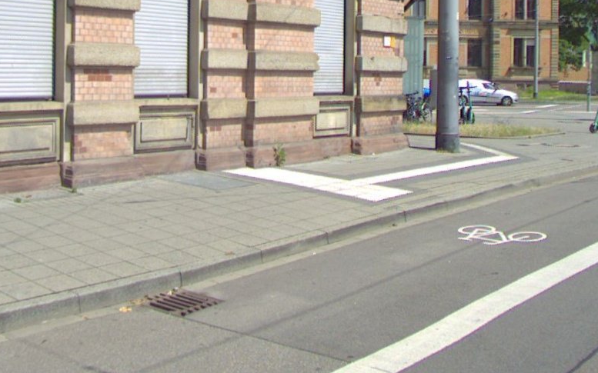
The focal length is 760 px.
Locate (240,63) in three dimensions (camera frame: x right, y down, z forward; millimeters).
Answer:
(-821, -1673, 10807)

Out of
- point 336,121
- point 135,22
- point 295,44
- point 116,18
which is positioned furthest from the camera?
point 336,121

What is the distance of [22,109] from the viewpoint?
810 centimetres

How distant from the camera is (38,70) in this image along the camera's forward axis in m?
8.43

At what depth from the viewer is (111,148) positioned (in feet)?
29.9

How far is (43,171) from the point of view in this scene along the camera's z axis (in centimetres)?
844

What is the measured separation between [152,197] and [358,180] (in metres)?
3.12

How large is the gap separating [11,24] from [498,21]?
230ft

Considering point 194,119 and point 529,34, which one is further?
point 529,34

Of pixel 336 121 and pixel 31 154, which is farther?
pixel 336 121

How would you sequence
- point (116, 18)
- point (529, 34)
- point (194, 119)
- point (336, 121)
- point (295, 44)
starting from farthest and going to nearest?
point (529, 34), point (336, 121), point (295, 44), point (194, 119), point (116, 18)

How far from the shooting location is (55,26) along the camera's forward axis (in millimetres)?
8561

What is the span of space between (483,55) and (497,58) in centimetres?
146

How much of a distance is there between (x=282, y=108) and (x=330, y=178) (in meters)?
1.72

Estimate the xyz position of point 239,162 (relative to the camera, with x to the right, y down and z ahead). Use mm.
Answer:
(-843, -318, 10930)

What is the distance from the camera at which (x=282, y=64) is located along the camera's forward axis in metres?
11.4

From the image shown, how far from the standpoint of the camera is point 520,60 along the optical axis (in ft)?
245

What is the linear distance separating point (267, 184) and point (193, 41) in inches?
92.6

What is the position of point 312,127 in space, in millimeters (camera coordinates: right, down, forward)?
(182, -902, 12263)

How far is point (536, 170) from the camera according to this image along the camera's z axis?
12.4 metres

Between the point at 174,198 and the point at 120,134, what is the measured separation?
1403 millimetres

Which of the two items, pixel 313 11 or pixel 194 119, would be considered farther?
pixel 313 11

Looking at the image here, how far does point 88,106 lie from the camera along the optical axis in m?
8.69
